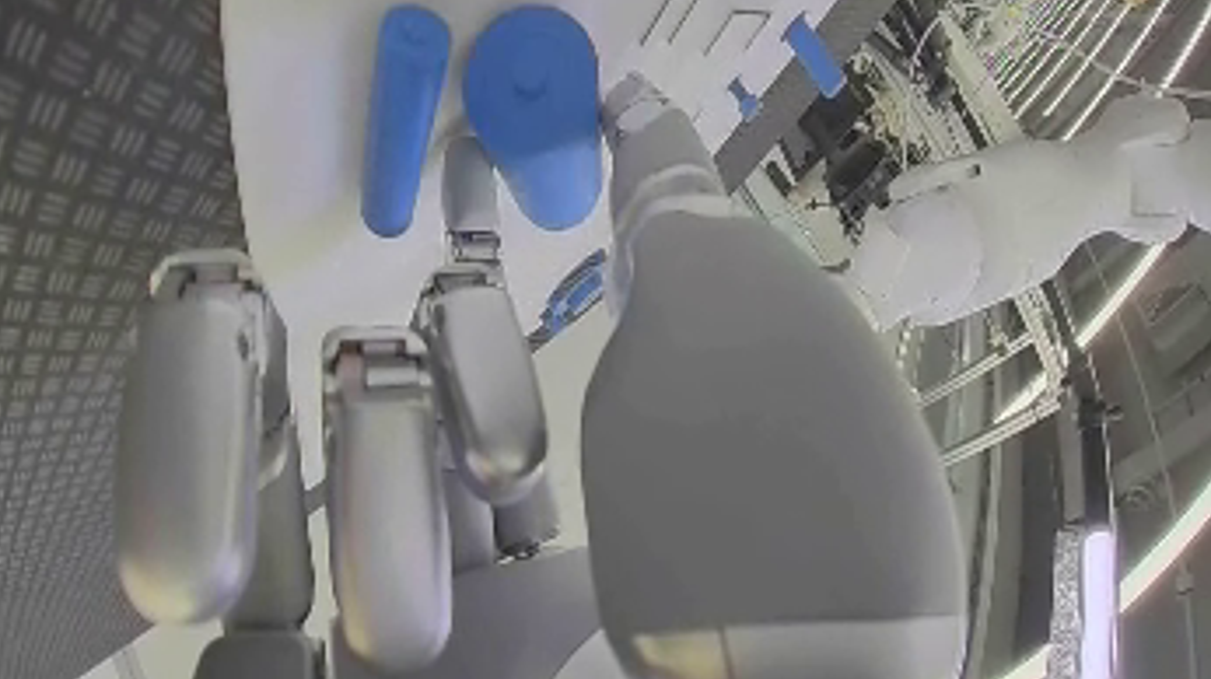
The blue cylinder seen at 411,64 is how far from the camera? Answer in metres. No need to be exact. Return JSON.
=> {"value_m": 0.08}
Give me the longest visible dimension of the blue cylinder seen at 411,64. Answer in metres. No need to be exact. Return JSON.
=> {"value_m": 0.05}
